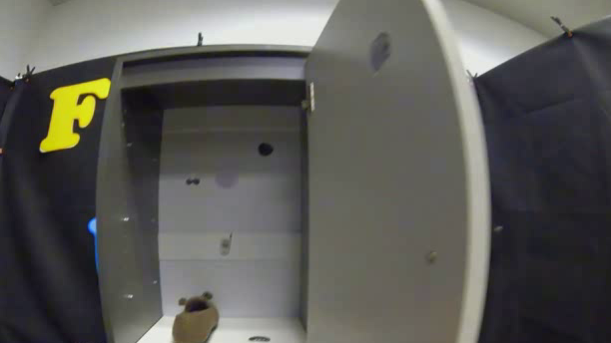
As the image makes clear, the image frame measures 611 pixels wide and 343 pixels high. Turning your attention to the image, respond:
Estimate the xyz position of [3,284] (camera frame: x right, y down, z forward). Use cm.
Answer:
(-94.5, 31.3, 63.7)

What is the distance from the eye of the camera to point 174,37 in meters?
0.94

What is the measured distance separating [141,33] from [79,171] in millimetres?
576

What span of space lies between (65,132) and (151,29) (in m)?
0.48

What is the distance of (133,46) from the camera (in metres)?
0.91

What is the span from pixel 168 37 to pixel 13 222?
32.48 inches

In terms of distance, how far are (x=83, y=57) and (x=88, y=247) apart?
2.463ft

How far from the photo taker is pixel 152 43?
92.4cm

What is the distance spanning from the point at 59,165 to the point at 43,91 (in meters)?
0.35

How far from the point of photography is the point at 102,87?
2.813ft

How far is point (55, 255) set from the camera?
2.313 ft

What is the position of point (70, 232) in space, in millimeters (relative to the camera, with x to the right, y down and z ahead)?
(-664, 153, 743)

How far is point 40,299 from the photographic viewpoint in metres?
0.65

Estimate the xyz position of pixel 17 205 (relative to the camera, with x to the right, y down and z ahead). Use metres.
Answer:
(-0.860, 0.039, 0.709)

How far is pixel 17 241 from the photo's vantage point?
68.6 cm

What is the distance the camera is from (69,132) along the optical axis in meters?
0.82

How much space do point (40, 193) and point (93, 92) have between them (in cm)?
39.2

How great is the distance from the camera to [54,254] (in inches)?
27.70
